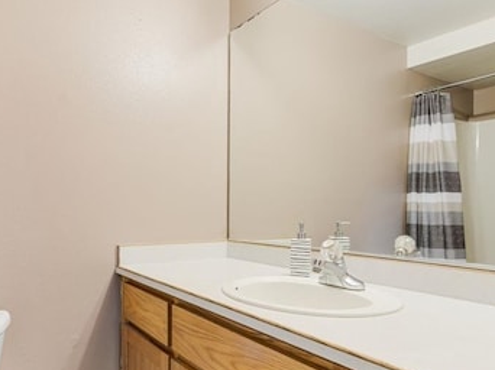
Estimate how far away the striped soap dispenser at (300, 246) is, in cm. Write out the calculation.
Edge pixels: (302, 223), (300, 276)
Real size ≈ 19.1 cm
Size in the image = √((302 - 300)² + (276 - 223)²) = 53 px
Focal length ≈ 400 px
Distance = focal length × real size / size in the image = 400 × 19.1 / 53 = 144.2 cm
